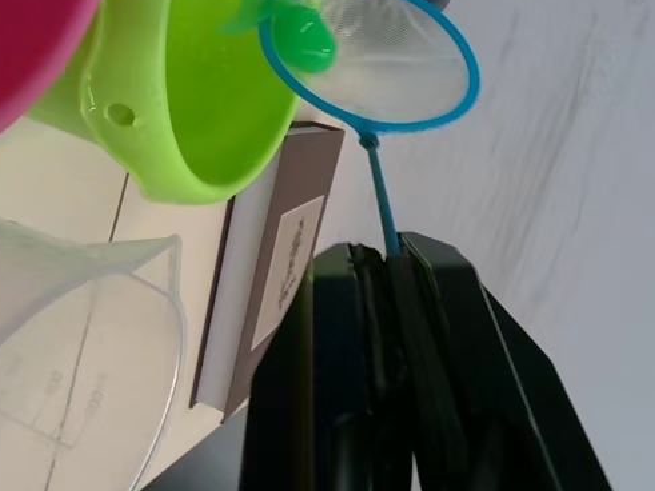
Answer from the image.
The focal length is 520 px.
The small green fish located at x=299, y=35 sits 169 mm from the camera.
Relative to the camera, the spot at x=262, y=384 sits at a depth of 64 mm.
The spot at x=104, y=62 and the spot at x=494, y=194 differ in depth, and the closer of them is the spot at x=104, y=62.
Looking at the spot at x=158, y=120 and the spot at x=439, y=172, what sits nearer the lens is the spot at x=158, y=120.
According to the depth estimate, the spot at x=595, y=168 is 610 mm from the camera.
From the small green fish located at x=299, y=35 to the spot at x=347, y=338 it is 131 mm.
